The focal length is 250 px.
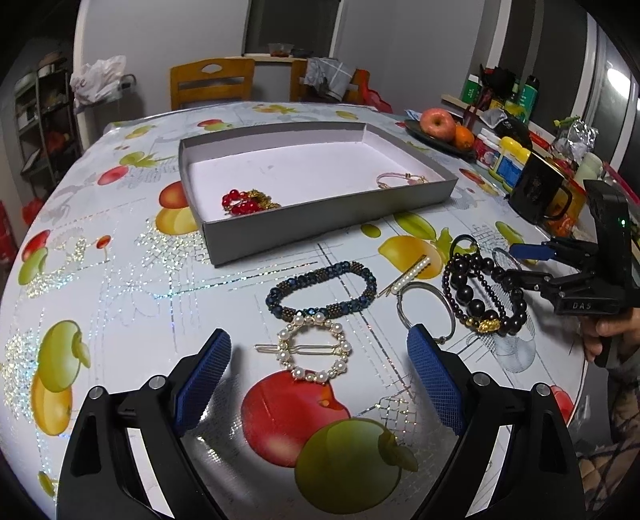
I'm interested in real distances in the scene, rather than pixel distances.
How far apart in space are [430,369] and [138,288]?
18.1 cm

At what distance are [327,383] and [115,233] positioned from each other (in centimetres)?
21.7

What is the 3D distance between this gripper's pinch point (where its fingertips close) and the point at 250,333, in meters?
0.040

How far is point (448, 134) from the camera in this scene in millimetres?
441

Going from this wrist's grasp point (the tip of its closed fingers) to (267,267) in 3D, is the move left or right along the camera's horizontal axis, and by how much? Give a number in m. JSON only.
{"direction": "left", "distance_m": 0.037}

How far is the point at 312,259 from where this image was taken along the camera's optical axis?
0.594 feet

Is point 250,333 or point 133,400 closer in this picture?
point 133,400

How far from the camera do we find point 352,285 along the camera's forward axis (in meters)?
0.169

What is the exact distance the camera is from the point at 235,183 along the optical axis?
0.235 m

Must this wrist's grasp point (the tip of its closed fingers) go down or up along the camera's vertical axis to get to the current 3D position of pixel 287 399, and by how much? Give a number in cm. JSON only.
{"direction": "down", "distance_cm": 3.3}

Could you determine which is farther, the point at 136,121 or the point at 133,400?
the point at 136,121

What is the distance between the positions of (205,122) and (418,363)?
519mm

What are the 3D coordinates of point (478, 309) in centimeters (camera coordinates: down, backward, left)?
(3.4, -15.5, -11.8)

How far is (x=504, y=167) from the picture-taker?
1.367 ft

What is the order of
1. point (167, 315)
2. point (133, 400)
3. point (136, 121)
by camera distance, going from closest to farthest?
point (133, 400) → point (167, 315) → point (136, 121)

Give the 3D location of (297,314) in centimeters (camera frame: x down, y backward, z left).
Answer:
(2.9, -14.0, 1.3)

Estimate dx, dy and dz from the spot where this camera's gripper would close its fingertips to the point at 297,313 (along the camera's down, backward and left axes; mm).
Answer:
(-6, -11, 13)

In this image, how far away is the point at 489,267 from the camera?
196mm

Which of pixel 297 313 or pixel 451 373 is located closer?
pixel 451 373

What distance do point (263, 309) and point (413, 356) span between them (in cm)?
9.0

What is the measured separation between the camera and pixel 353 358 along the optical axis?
13.2cm

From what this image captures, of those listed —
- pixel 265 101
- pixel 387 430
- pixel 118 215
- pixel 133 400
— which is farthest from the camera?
pixel 265 101

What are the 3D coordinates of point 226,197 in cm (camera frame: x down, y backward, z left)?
(-6.0, -20.3, 8.3)

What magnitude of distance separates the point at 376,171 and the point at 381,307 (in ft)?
0.704

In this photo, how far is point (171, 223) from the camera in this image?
18.5cm

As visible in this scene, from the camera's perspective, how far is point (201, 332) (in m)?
0.127

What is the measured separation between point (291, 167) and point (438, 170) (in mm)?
194
